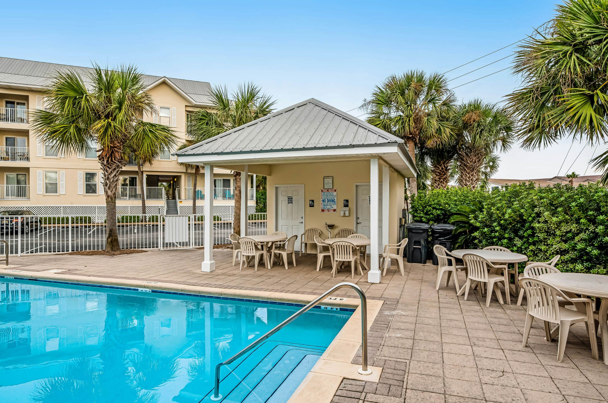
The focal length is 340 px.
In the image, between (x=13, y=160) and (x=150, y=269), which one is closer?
(x=150, y=269)

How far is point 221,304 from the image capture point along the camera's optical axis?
20.9 feet

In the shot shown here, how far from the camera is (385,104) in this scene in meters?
15.1

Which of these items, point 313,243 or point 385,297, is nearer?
point 385,297

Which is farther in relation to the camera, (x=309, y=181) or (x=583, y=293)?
(x=309, y=181)

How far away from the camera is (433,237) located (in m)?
9.52

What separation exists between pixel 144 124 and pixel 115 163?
1.62 meters

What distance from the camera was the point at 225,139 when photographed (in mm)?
8281

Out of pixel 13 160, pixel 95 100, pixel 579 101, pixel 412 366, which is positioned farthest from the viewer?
pixel 13 160

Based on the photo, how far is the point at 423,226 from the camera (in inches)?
373

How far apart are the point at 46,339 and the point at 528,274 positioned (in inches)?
279

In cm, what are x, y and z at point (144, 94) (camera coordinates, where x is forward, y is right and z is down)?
(1133, -527, -355)

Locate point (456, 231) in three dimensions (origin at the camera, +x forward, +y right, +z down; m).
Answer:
(9.02, 4.02, 0.79)

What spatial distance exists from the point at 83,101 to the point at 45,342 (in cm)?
748

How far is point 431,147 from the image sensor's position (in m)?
17.7

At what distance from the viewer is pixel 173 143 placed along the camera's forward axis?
1132cm

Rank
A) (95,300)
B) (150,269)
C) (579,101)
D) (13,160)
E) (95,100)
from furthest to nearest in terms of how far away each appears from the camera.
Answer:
(13,160) > (95,100) > (150,269) > (95,300) > (579,101)

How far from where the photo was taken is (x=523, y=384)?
3.05 m

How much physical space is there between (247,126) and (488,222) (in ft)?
20.1

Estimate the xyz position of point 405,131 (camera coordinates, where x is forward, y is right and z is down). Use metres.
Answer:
(14.88, 4.40, -3.02)

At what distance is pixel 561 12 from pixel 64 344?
9.67 metres

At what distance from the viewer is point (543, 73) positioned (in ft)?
20.7

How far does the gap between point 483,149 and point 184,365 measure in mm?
17582
